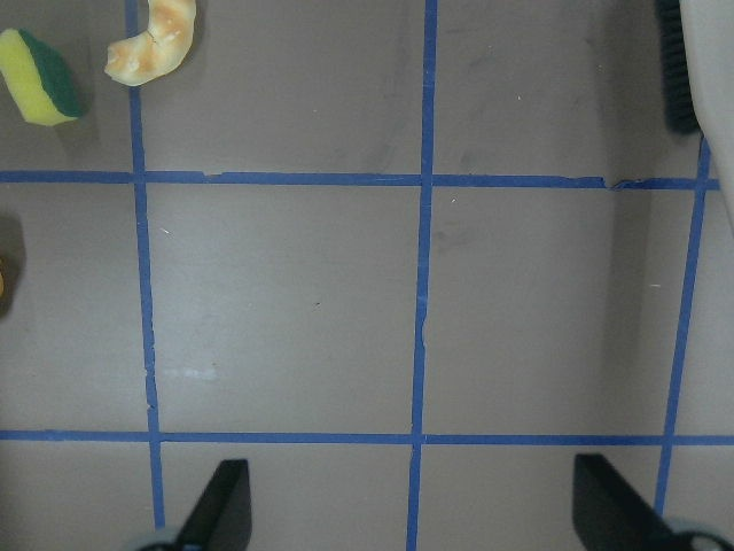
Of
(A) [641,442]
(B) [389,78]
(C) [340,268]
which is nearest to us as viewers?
(B) [389,78]

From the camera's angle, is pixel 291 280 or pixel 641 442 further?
pixel 641 442

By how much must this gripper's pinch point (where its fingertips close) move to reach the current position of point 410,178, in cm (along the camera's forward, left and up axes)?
(29.4, -2.0, 14.0)

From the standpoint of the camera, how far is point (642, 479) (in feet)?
1.669

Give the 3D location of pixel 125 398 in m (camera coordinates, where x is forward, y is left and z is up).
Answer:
(0.487, 0.228, -0.117)

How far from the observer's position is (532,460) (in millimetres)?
504

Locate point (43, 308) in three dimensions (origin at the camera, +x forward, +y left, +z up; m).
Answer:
(0.471, 0.295, -0.032)

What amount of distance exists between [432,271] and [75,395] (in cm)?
34.7

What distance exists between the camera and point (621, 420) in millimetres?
497

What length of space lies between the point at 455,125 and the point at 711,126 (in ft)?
0.631

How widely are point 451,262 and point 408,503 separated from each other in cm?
23.8

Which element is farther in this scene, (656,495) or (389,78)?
(656,495)

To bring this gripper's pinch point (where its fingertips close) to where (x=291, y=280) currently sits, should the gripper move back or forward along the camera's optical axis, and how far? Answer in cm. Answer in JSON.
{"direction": "forward", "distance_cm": 30.9}

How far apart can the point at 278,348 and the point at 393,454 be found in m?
0.149

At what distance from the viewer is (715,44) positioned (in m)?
0.389

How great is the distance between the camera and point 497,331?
48.0 centimetres

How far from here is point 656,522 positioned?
11.1 cm

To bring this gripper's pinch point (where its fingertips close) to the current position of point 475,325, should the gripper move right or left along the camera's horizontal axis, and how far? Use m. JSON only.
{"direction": "right", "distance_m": 0.081}

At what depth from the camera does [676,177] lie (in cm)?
45.6

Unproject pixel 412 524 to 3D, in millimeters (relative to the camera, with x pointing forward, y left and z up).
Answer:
(514, -37, -245)

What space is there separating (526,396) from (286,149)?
12.23 inches

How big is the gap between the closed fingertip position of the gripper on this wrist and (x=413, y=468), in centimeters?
36.8

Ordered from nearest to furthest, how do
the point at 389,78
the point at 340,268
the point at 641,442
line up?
the point at 389,78
the point at 340,268
the point at 641,442

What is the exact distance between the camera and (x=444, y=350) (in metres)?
0.482

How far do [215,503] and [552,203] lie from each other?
405 millimetres

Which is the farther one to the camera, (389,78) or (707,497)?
(707,497)

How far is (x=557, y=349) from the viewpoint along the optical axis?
483 mm
